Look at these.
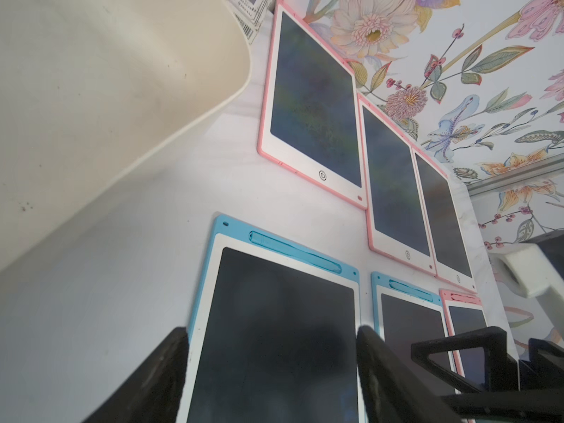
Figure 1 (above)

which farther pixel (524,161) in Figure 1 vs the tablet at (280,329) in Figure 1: pixel (524,161) in Figure 1
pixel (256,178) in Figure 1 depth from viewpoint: 23.7 cm
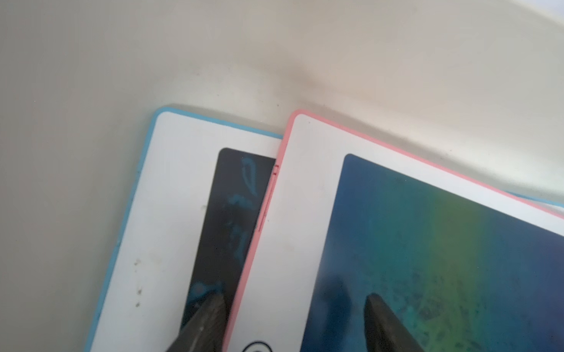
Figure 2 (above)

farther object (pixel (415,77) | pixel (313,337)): pixel (415,77)
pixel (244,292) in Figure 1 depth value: 19.0 cm
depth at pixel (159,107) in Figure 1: 19.1 cm
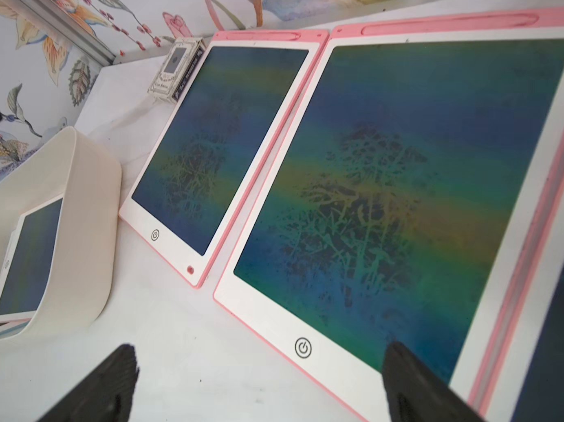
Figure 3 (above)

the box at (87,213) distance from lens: 31.4 cm
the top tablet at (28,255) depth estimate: 42.1 cm
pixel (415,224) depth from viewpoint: 19.8 cm
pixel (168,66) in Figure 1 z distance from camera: 21.0 cm
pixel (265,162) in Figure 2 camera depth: 11.0 cm
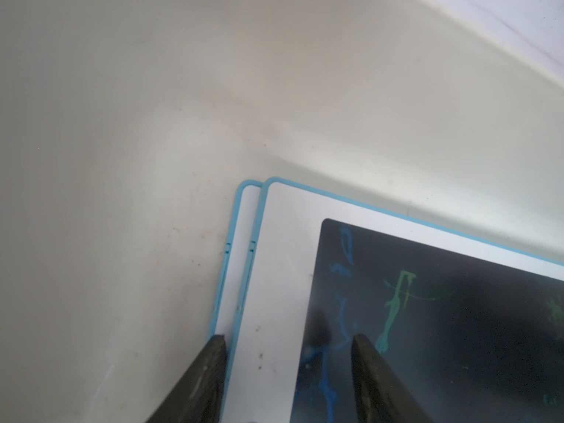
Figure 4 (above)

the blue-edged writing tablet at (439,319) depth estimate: 11.9 cm
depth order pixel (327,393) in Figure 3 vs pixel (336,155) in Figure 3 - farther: pixel (336,155) in Figure 3
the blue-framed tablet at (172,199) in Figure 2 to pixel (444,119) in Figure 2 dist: 14.9 cm
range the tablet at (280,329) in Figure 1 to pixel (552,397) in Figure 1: 16.7 cm
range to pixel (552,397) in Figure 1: 14.3 cm
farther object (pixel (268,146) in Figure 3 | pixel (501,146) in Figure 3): pixel (268,146) in Figure 3
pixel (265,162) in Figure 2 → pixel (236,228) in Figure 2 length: 2.8 cm
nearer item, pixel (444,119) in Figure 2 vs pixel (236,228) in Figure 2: pixel (236,228) in Figure 2
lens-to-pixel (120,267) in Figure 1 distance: 14.5 cm
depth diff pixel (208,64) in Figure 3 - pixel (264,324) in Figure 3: 15.1 cm
